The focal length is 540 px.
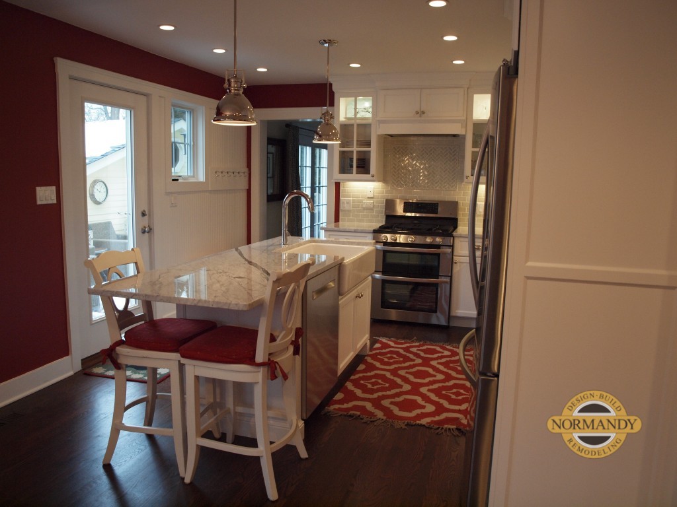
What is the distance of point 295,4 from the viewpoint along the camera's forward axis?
10.4 feet

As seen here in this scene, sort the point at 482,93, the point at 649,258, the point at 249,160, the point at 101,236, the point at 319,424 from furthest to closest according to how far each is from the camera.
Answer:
the point at 249,160
the point at 482,93
the point at 101,236
the point at 319,424
the point at 649,258

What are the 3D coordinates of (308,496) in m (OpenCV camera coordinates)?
(-0.13, 1.04, 2.32)

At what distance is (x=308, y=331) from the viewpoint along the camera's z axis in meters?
2.80

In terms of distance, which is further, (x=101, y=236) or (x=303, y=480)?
(x=101, y=236)

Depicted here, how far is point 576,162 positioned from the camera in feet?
5.72

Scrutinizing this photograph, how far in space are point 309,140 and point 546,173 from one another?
6746 millimetres

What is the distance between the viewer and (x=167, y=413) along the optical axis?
3.07 meters

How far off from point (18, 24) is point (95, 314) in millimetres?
1997

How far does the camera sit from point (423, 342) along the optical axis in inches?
180

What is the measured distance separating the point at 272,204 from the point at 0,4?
459 centimetres

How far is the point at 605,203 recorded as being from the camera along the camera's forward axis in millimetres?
1742

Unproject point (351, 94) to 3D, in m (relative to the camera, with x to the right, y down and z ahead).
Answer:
(0.13, -1.56, 5.34)

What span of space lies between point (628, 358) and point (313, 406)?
1.67 metres

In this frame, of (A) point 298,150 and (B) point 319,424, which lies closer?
(B) point 319,424

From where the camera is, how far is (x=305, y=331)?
2.77 meters

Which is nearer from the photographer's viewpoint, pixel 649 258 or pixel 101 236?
pixel 649 258

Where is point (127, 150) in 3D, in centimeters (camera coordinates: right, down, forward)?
(-168, -82, 433)

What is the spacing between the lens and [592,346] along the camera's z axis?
1796mm

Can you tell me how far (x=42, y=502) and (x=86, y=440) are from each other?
0.53 m

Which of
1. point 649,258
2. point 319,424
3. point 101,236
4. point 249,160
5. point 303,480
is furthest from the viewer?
point 249,160

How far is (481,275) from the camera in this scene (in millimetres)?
2006

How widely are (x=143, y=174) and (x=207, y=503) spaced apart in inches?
119
